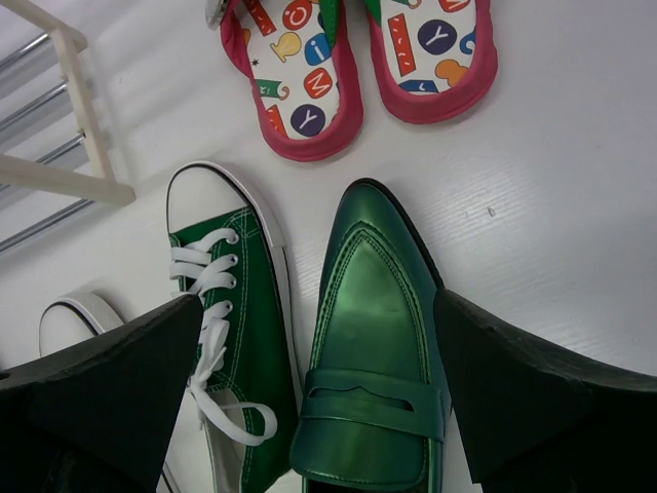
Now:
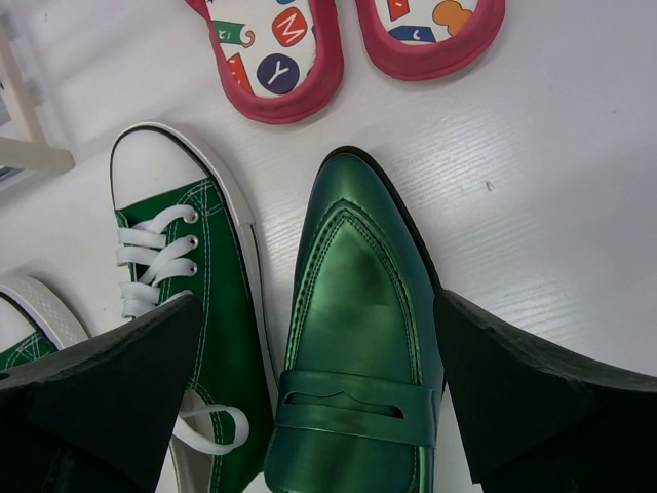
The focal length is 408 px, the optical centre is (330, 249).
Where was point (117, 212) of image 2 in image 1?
[171, 235]
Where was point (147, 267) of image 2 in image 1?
[194, 280]
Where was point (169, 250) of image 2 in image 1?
[214, 265]
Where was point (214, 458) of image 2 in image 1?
[245, 449]
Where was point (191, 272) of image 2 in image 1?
[231, 285]
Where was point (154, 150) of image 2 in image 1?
[204, 183]
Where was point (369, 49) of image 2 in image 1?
[383, 99]
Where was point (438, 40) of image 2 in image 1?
[440, 91]
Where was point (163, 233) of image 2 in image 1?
[209, 252]
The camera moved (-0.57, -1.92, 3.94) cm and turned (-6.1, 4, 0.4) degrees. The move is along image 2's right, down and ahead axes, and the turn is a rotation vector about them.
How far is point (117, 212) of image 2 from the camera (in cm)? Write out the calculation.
In image 1: (171, 235)
Lens distortion: small
With the camera's turn undone = (171, 235) rotated by (6.1, -4, -0.4) degrees = (135, 191)
Parallax in y = 191 - 212 = -21 px
Pixels from centre = 191 - 249 = -58 px
Depth = (focal length * move down - pixels from centre * move ahead) / parallax = (408 * (-1.92) - (-58) * 3.94) / (-21) = (-783.36 - (-228.52)) / (-21) = -554.84 / (-21) = 26.4 cm
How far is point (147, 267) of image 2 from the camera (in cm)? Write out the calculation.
In image 1: (194, 280)
Lens distortion: small
With the camera's turn undone = (194, 280) rotated by (6.1, -4, -0.4) degrees = (162, 238)
Parallax in y = 238 - 267 = -29 px
Pixels from centre = 238 - 249 = -11 px
Depth = (focal length * move down - pixels from centre * move ahead) / parallax = (408 * (-1.92) - (-11) * 3.94) / (-29) = (-783.36 - (-43.34)) / (-29) = -740.02 / (-29) = 25.5 cm
